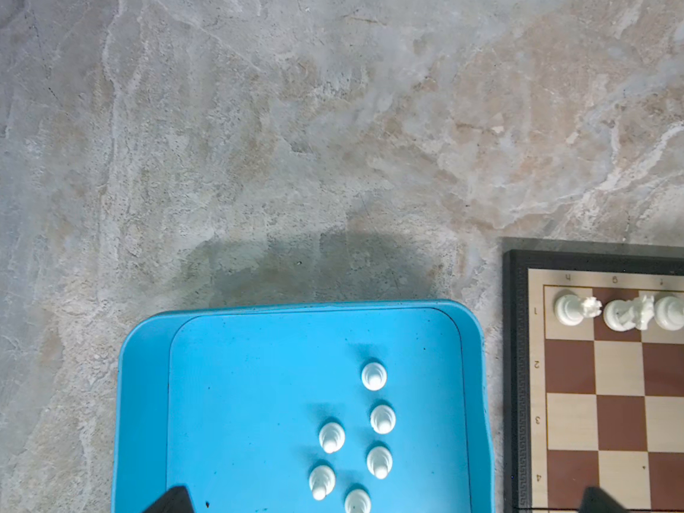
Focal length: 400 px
Gripper stays still; the white pawn @ column 323, row 480 moves. Left or right in the image to align? Right.
Given a maximum fingertip travel of 38 cm, is the blue tray @ column 236, row 381 out of reach of the gripper? Write 1 for yes and 0 for no. 0
As the frame is displayed, does the white pawn @ column 323, row 480 sit down or up from the blue tray @ column 236, row 381? Down.
